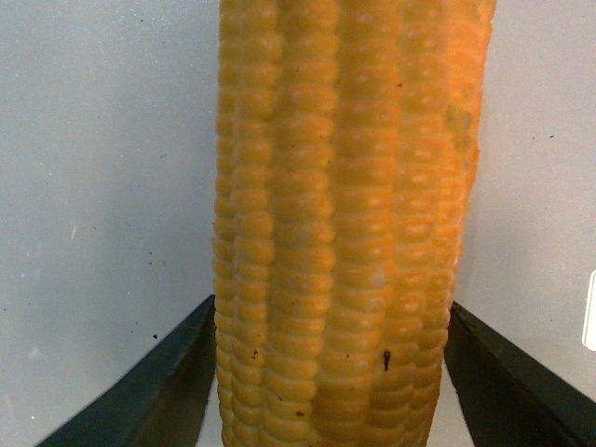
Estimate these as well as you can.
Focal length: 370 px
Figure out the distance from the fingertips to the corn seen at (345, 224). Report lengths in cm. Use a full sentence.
Measured from the fingertips, the corn seen at (345, 224) is 5.0 centimeters away.
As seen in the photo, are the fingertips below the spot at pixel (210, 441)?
No.
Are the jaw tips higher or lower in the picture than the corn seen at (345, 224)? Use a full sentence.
In the picture, the jaw tips appear lower than the corn seen at (345, 224).
